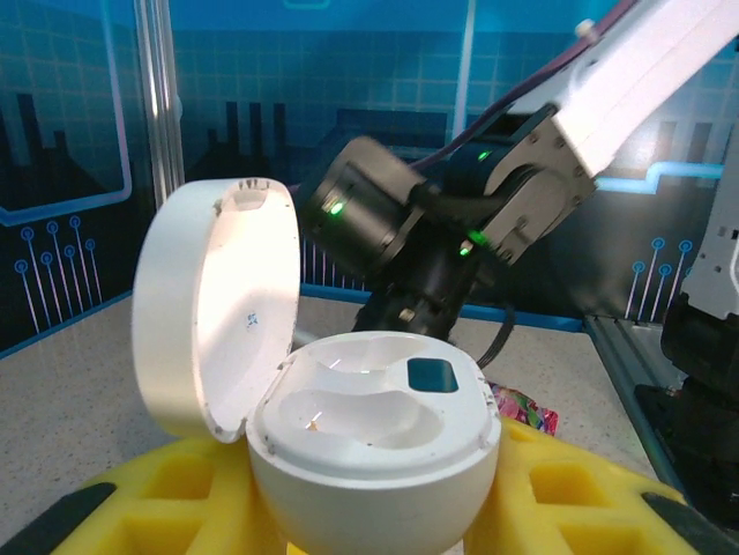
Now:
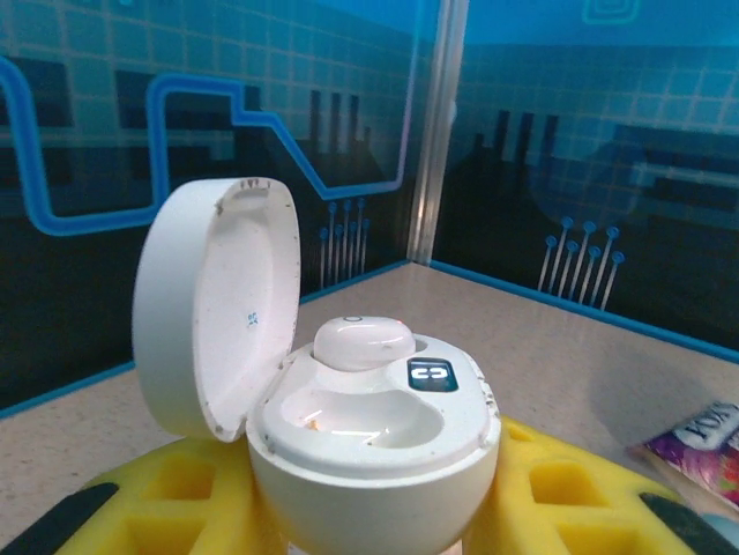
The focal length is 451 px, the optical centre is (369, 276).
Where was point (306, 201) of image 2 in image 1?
out of view
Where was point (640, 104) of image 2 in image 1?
[352, 88]
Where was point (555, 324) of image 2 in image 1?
[312, 316]
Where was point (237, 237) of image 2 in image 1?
moved
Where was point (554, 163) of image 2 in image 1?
[291, 152]
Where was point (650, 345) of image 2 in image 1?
hidden
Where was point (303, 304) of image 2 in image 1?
[2, 360]
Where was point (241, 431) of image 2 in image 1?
on the gripper
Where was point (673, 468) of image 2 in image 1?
hidden
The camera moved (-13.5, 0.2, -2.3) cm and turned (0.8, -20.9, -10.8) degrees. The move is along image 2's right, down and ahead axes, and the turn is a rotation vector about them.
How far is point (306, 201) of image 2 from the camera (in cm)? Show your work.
Match in image 1: out of view, so can't triangulate
Estimated depth ≈ 66.9 cm
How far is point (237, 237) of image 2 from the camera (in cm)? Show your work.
Match in image 1: it moved, so can't triangulate
Estimated depth ≈ 8.4 cm
